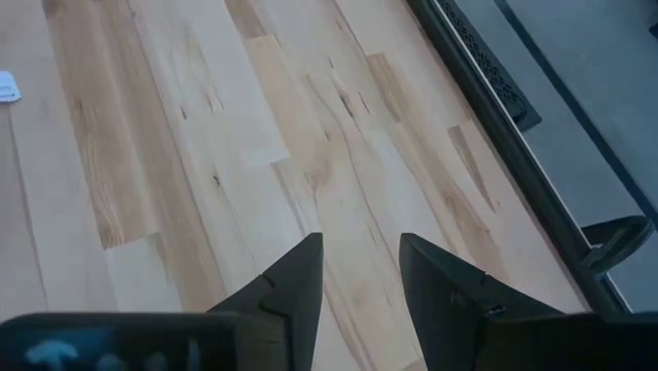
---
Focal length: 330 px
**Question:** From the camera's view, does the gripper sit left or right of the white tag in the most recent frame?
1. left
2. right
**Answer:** 2

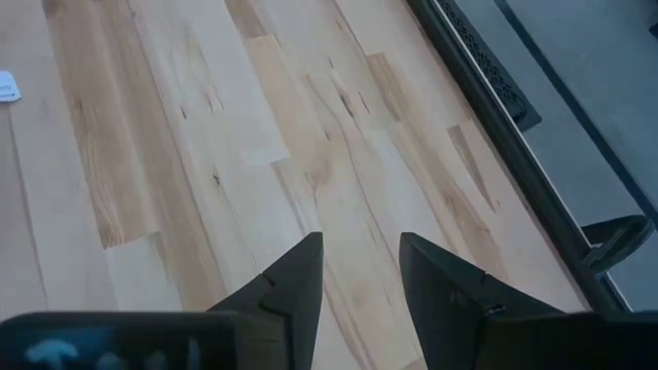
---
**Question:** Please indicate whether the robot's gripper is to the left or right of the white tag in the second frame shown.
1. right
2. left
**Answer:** 1

